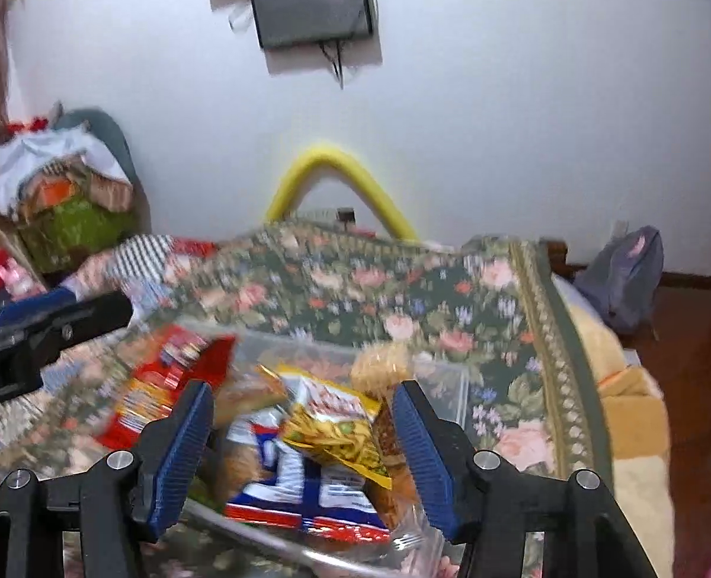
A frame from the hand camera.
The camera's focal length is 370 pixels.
Could you work out the distance between the blue-and-white pack at (x=306, y=476) and the spot at pixel (x=99, y=328) in inches?
Answer:
Roughly 5.0 in in a straight line.
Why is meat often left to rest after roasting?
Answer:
Resting helps the meat keep its juices when it is cut.
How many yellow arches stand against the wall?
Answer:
Just one
Which object, the yellow pack at (x=341, y=431) or the spot at pixel (x=448, y=465), has more distance to the camera?
Answer:
That's the yellow pack at (x=341, y=431).
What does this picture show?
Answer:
A gripper with blue-padded fingers reaches toward a clear container of packaged items on a floral cloth, with a pale wall behind.
What's the range from the camera to the blue-and-white pack at (x=306, y=476) in inches?
Answer:
7.0 in or so.
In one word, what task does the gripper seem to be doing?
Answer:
Grasping
